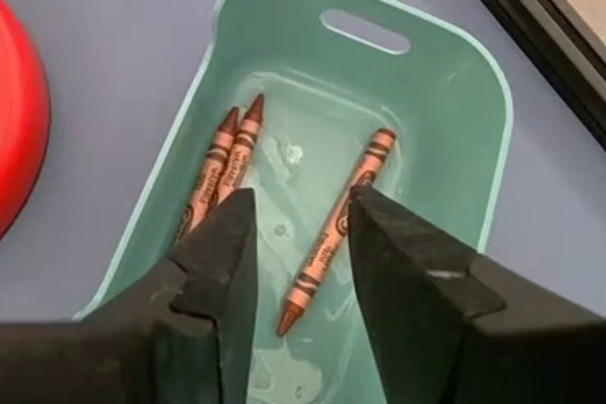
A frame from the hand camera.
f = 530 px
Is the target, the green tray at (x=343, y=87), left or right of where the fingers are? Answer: Right for the green tray at (x=343, y=87).
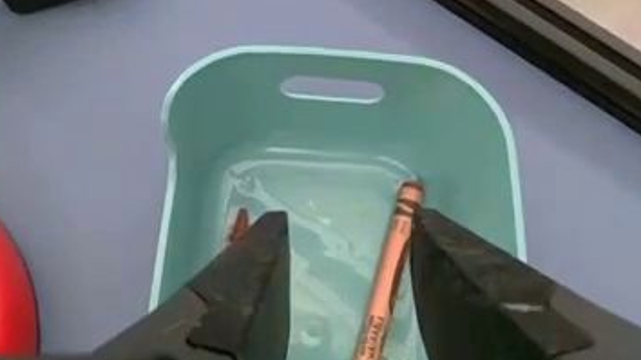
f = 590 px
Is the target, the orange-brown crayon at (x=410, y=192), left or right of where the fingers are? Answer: Right for the orange-brown crayon at (x=410, y=192).
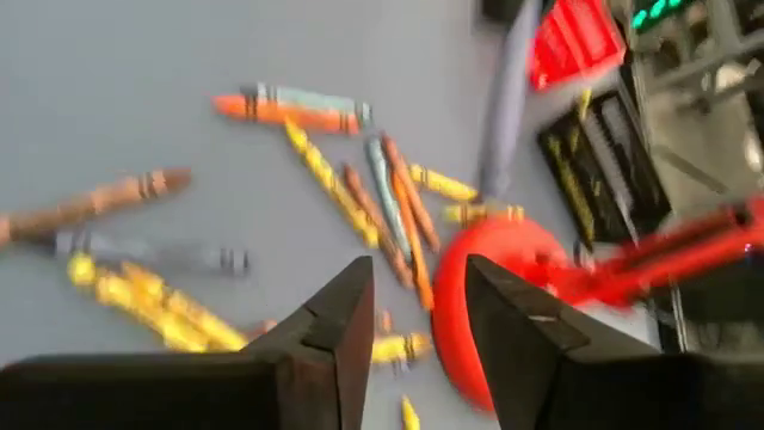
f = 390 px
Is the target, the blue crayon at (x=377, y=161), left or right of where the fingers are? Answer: Left for the blue crayon at (x=377, y=161).
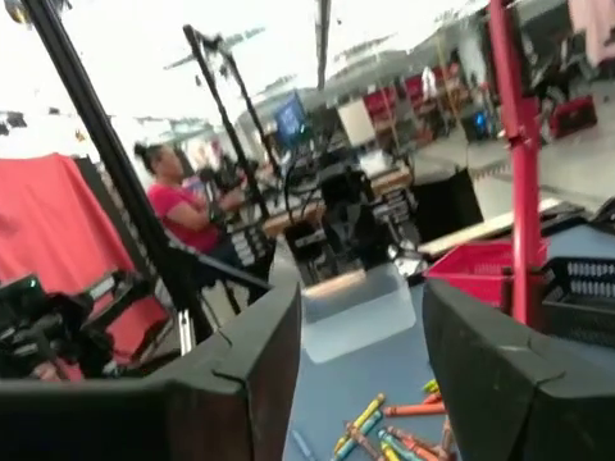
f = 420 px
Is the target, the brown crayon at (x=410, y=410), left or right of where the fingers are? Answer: Right for the brown crayon at (x=410, y=410).
